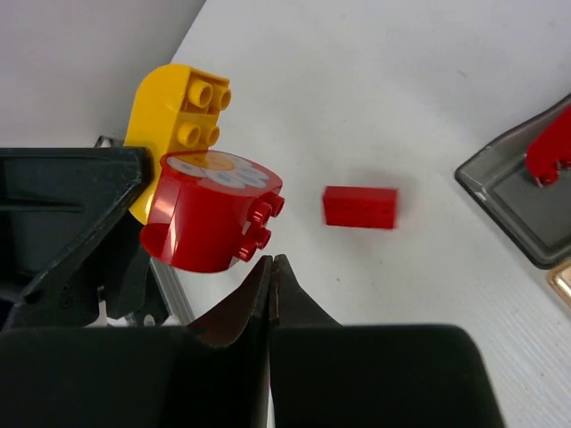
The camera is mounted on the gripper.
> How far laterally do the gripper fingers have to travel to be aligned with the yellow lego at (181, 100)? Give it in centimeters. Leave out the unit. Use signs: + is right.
-3.3
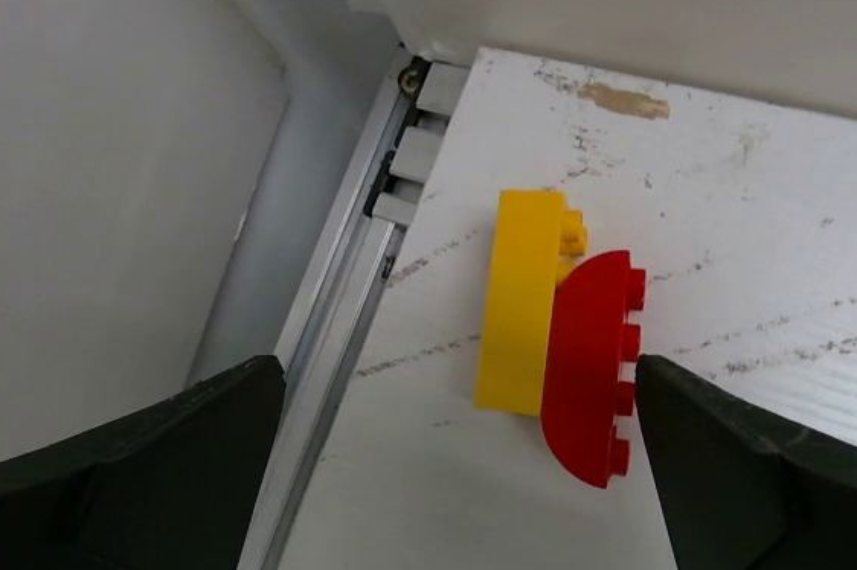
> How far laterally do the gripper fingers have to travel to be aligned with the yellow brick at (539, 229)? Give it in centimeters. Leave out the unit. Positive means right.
+2.4
